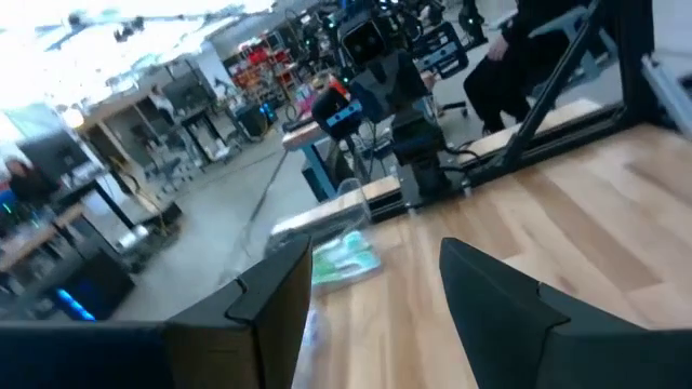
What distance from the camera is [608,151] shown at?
570 mm

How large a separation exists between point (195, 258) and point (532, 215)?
321.9 centimetres

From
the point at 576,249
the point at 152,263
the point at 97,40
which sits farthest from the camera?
the point at 97,40

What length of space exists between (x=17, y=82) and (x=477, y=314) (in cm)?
580.3

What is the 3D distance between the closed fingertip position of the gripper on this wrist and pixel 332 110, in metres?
0.347

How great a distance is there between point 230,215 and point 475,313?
3.903 metres

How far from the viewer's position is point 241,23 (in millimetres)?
5382

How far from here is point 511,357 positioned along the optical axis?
7.0 cm

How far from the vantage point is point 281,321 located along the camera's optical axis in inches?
2.77

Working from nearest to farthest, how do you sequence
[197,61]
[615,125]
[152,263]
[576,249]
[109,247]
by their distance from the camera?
[576,249] < [615,125] < [109,247] < [152,263] < [197,61]

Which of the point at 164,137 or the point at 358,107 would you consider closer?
the point at 358,107

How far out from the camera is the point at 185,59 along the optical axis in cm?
524.1

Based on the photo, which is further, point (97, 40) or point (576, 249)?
point (97, 40)

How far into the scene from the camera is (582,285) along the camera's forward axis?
39.3 cm

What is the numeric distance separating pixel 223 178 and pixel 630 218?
515.3 cm

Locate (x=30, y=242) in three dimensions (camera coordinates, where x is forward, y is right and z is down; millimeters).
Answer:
(2744, -2515, 359)

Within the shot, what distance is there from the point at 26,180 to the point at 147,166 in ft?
6.879

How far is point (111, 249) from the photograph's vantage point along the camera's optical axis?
10.668 feet

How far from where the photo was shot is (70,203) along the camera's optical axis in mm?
3310

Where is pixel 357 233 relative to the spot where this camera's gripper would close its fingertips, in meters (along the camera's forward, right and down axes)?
(0.499, 0.006, 0.044)

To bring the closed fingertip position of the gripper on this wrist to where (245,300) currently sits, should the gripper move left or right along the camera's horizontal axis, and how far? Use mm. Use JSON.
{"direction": "left", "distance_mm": 30}

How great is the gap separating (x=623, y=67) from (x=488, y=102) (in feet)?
5.262

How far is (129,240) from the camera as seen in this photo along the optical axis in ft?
12.635

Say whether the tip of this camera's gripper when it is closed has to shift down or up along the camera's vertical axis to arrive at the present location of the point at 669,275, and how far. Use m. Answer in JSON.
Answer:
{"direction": "down", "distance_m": 0.062}

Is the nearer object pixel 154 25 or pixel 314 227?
pixel 314 227

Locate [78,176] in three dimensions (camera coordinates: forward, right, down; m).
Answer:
(3.369, -2.624, -0.202)

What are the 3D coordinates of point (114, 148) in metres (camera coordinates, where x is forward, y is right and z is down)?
(4.791, -3.231, -0.675)
